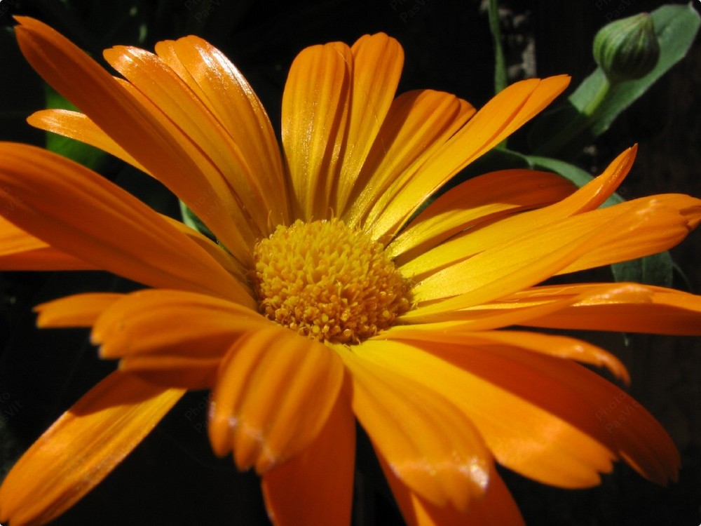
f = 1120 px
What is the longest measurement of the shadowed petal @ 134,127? I'd guess 2.8 cm.
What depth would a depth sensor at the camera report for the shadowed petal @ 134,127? Close to 9.8 cm.
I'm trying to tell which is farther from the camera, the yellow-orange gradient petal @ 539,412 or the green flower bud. The green flower bud, I'd say.
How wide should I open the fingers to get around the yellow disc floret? Probably around 1.6 cm.
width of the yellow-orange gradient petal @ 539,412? It's about 1.0 cm across.
